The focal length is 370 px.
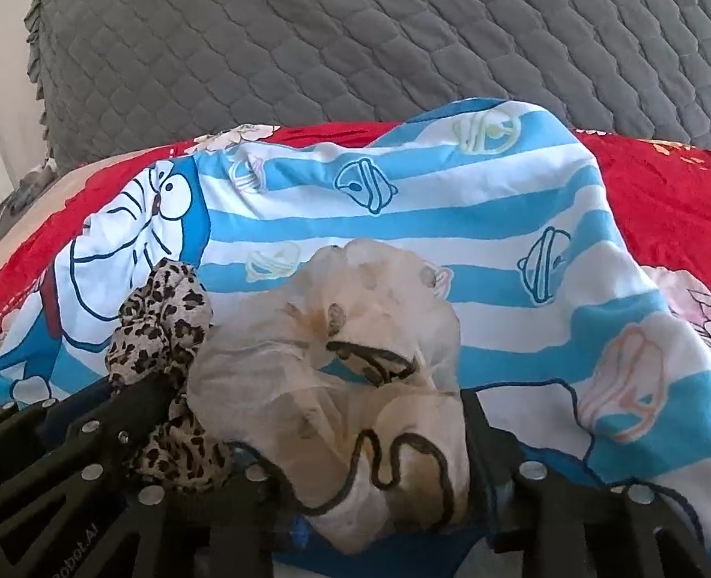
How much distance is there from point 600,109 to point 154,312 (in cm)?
48.2

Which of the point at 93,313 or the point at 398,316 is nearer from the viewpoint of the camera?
the point at 398,316

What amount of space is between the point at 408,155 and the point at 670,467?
0.612 feet

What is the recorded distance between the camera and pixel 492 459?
7.6 cm

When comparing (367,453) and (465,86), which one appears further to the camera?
(465,86)

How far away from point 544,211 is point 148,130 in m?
0.553

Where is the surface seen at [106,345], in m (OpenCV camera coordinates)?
(-0.148, 0.031, 0.180)

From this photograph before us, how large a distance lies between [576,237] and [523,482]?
0.341 ft

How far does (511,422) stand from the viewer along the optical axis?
0.116 meters

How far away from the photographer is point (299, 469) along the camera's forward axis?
8.0 cm

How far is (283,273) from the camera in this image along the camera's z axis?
0.194m

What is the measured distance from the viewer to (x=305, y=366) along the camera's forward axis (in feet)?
0.306

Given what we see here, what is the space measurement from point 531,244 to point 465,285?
42 millimetres

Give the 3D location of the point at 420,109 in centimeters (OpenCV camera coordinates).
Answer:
(7.1, -21.3, 39.4)

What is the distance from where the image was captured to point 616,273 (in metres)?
0.099

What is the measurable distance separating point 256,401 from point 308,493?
0.089ft

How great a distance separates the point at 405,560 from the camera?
0.084 m

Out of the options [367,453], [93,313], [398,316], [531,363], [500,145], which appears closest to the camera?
[367,453]

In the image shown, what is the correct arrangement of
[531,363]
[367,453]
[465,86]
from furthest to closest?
[465,86], [531,363], [367,453]

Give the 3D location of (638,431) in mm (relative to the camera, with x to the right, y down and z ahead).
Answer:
(70, 36, 67)

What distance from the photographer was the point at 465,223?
0.188 meters

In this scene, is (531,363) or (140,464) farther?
(531,363)

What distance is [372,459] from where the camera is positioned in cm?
7.7
